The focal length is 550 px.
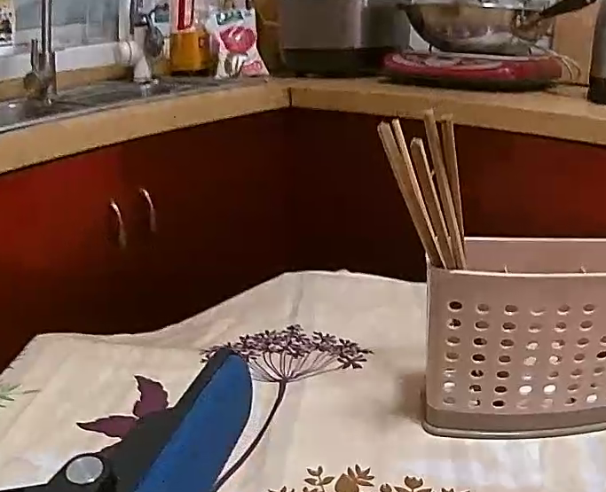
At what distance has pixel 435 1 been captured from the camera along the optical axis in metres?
0.98

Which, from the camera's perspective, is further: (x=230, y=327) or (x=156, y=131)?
(x=156, y=131)

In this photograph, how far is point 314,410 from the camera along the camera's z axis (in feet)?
1.46

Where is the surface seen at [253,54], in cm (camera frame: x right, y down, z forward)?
(-13.2, -44.0, 123.2)

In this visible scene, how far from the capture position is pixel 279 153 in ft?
3.49

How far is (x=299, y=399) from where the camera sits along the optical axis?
1.511 ft

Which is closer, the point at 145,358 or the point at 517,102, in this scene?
the point at 145,358

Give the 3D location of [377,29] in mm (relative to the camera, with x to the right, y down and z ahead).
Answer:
(145, -464, 1109)

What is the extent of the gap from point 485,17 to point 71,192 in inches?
31.03

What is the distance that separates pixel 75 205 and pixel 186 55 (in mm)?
660

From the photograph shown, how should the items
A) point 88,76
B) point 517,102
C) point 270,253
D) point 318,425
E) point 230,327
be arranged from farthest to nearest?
point 88,76
point 270,253
point 517,102
point 230,327
point 318,425

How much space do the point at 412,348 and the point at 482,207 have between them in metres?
0.40

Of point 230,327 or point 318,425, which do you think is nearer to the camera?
point 318,425

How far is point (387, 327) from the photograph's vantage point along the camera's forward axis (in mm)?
589

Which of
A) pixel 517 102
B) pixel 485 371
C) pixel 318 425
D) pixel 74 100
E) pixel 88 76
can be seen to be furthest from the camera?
pixel 88 76

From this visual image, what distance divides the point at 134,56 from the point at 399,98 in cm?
72.5

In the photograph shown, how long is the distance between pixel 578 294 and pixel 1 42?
4.270 feet

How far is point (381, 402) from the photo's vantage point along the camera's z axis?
448 millimetres

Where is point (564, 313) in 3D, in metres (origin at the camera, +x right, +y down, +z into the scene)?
(0.176, 0.048, 0.341)

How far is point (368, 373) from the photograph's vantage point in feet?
1.60

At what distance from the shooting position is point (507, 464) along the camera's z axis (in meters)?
0.36

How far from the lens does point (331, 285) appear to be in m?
0.70

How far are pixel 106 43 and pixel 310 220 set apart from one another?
28.16 inches
